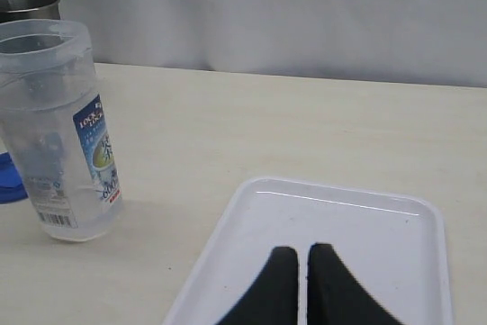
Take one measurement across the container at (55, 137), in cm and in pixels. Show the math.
Actual span ≈ 18.4 cm
Edge pixels: (31, 20), (76, 241)
Apparent span = √((76 − 31)² + (241 − 20)²) = 226 px
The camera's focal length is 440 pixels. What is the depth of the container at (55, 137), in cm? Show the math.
Distance from the camera = focal length × actual span ÷ apparent span = 440 × 18.4 ÷ 226 = 35.8 cm
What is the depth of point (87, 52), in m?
0.329
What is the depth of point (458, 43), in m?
0.690
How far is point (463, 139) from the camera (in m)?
0.573
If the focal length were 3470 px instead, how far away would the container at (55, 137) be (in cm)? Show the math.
Distance from the camera = focal length × actual span ÷ apparent span = 3470 × 18.4 ÷ 226 = 282.5 cm
